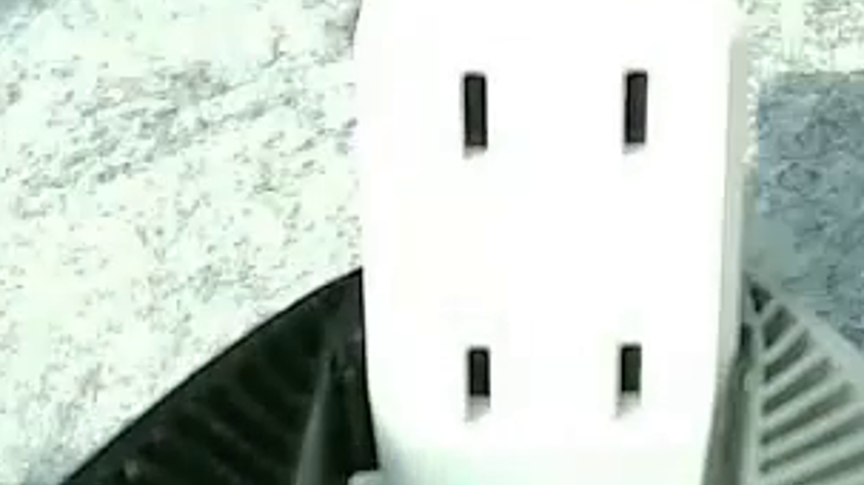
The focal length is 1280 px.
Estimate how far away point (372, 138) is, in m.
0.105
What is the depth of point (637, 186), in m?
0.106
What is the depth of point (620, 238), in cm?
10.7
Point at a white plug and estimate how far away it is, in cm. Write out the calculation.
Position in the image: (551, 101)
Endpoints: (363, 282), (739, 282)
Span in pixels = 739 - 363 = 376 px
True span ~ 3.2 cm
Distance from the camera = focal length * true span / span in pixels = 1280 * 3.2 / 376 = 10.9 cm
